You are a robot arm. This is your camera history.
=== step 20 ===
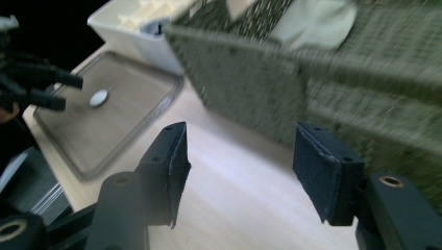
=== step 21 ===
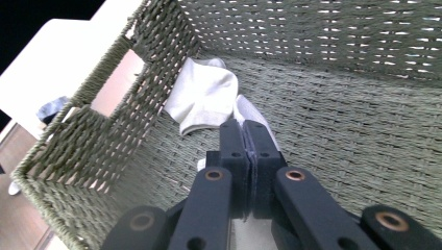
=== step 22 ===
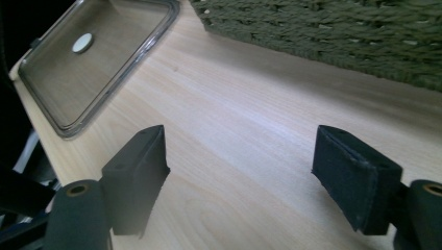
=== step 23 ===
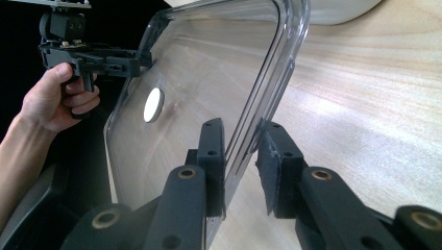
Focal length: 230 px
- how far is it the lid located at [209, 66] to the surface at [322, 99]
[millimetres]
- 128 millimeters
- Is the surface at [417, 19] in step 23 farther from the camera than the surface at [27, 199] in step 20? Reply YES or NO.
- NO
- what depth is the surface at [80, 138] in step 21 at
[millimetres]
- 238 millimeters
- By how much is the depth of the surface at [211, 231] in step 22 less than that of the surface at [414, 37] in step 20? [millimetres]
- 119 millimeters
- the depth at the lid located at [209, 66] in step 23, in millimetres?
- 220 millimeters
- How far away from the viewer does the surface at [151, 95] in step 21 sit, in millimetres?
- 296 millimeters
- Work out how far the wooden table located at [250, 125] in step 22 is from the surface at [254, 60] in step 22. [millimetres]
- 58 millimeters
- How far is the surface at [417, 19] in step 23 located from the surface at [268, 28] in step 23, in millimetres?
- 95 millimeters
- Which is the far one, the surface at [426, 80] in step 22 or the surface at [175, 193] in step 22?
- the surface at [175, 193] in step 22
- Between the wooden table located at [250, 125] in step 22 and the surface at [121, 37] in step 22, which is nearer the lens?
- the wooden table located at [250, 125] in step 22
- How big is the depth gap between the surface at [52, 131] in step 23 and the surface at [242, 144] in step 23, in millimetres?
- 222 millimeters
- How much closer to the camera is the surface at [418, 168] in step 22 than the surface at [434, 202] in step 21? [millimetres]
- 67 millimeters
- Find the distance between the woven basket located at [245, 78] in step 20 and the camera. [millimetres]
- 185 millimeters
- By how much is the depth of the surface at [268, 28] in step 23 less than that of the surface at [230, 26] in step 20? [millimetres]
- 97 millimeters
